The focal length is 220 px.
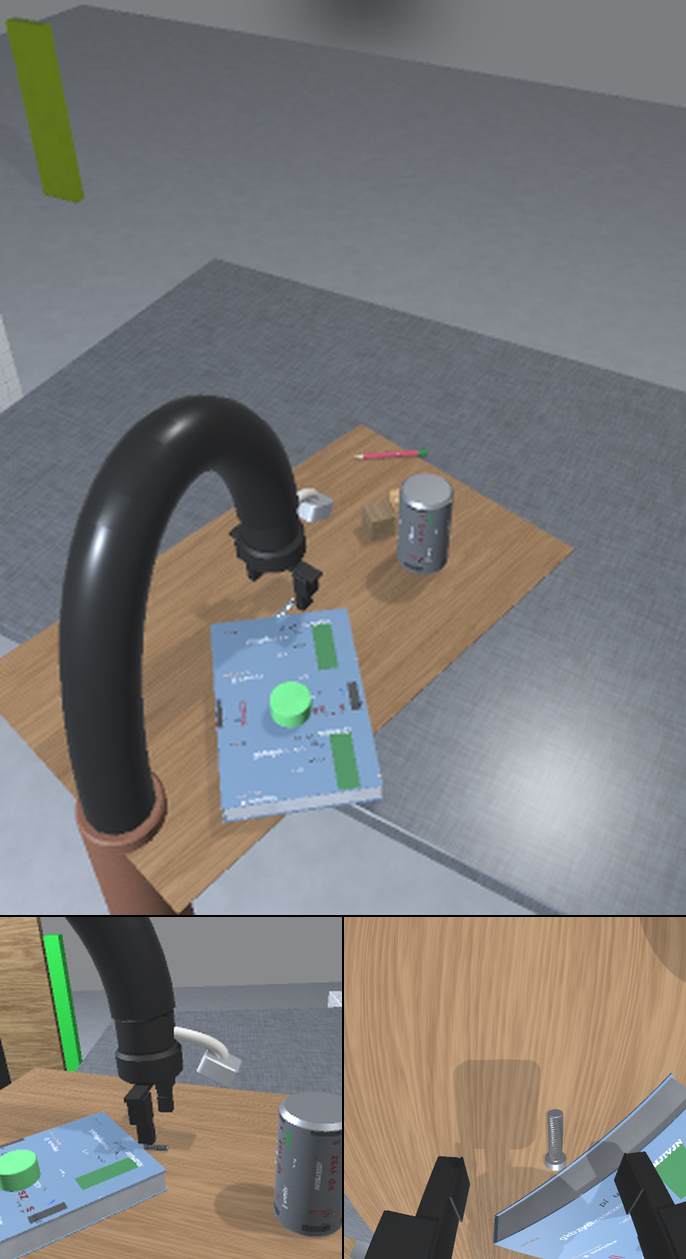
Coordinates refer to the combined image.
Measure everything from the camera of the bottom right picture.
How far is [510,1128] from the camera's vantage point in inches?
4.66

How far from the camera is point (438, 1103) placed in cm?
11.3

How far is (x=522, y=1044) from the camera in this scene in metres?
0.10

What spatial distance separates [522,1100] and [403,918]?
0.11 m

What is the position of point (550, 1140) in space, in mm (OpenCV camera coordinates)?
(19, 28, 112)

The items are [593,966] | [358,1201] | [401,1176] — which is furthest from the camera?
[358,1201]

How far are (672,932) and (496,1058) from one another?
0.11 m

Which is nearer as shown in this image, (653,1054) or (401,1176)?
(653,1054)

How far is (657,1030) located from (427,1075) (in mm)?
121

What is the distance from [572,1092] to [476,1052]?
0.05 m

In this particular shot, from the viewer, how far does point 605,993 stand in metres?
0.09

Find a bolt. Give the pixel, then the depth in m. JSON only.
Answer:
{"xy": [555, 1141], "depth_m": 0.110}

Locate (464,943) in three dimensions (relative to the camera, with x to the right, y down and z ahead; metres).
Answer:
(-0.023, -0.063, 0.080)

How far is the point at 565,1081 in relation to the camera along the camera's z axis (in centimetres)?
10.7

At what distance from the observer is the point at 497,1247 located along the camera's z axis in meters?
0.18

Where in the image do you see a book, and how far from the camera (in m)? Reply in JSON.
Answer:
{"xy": [590, 1192], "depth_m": 0.104}

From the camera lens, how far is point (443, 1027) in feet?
0.32

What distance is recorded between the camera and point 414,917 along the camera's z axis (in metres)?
0.07
